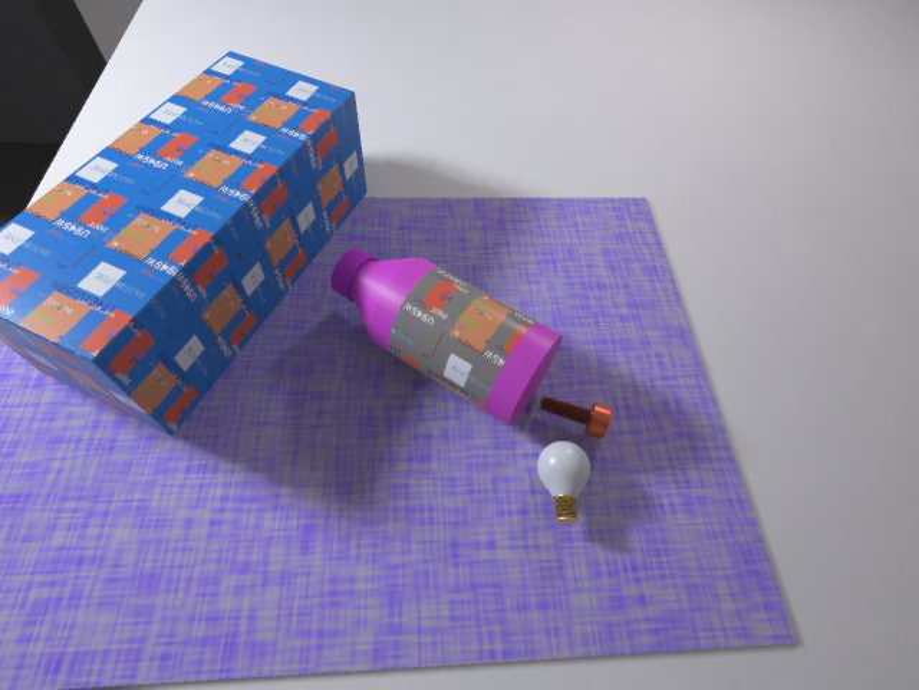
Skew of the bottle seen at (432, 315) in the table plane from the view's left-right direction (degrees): 34°
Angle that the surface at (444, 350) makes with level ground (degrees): 51°
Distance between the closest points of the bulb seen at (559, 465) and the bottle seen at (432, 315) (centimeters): 2.2 cm
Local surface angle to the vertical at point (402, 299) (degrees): 63°
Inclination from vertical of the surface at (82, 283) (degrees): 90°
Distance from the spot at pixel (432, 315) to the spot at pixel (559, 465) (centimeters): 10.0 cm
